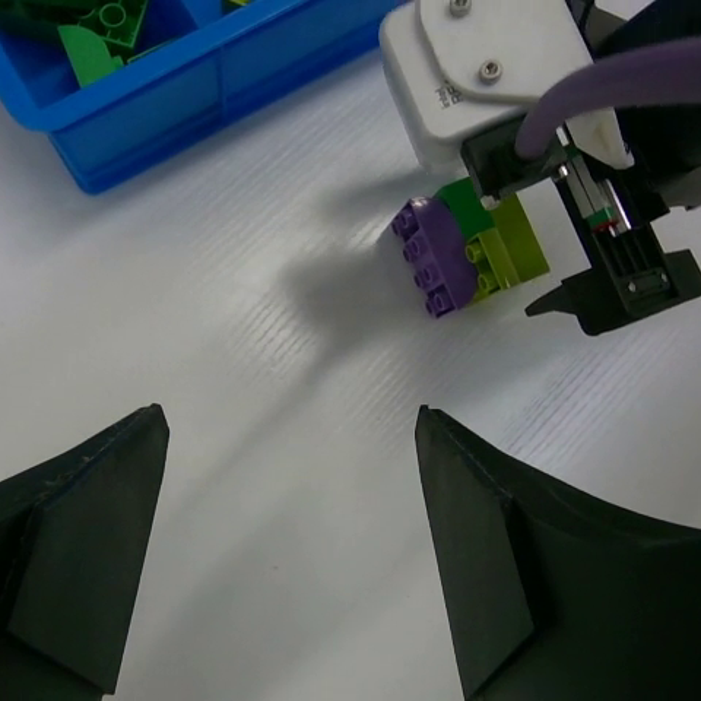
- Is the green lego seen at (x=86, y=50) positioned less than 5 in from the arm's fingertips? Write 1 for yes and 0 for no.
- 0
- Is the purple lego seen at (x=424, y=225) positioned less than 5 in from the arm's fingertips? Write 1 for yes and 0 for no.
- 0
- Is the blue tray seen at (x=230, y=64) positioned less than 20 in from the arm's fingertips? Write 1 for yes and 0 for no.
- 1
